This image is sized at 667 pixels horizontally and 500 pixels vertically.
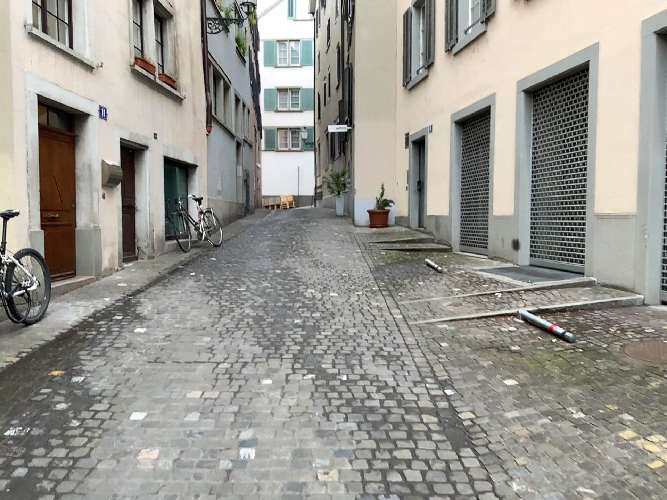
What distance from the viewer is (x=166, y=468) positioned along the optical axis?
2.61m

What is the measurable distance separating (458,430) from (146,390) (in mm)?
1920

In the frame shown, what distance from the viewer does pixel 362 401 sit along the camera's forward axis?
3418mm

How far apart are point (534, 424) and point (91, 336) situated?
11.6ft

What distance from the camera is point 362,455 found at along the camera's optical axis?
2.78 meters

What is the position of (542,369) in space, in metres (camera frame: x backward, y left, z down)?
(-3.79, -1.46, 0.81)

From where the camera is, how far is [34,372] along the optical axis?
12.4 ft

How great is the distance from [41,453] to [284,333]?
2.34 metres

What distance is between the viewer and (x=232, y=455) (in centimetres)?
275

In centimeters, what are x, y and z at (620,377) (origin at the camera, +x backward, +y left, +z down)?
(-354, -185, 81)

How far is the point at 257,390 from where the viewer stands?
11.7ft

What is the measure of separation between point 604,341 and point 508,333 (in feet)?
2.42

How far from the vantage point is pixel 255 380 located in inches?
147

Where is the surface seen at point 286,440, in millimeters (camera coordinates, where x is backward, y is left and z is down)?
(-2918, 217, 995)

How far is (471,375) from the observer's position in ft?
12.5

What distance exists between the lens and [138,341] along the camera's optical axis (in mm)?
4562
